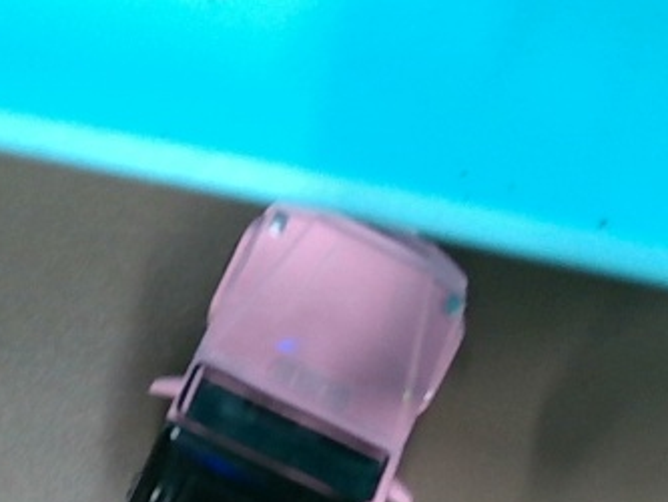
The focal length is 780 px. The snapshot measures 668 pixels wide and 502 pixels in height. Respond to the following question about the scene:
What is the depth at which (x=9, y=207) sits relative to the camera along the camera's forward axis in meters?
0.185

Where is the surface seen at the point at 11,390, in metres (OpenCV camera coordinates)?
(-0.080, 0.034, 0.185)

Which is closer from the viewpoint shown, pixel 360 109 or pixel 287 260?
pixel 287 260

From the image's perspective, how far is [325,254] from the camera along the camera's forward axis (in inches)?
6.10

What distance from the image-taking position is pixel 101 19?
0.185m

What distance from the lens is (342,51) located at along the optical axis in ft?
0.609

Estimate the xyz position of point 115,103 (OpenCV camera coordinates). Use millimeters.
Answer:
(-51, -34, 185)

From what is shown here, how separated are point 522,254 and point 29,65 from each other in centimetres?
12.3

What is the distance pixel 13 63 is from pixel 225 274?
7.1 centimetres

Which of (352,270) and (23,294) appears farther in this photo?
(23,294)

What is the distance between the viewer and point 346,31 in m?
0.186

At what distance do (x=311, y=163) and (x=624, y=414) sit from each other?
0.097 meters

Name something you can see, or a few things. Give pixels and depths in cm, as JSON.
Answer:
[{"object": "bin wall", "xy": [261, 157], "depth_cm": 18.5}]

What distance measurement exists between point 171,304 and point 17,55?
6.8cm

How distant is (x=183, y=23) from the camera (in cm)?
18.5

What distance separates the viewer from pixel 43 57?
0.184 metres

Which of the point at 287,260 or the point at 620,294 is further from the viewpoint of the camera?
the point at 620,294

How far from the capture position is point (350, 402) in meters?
0.150
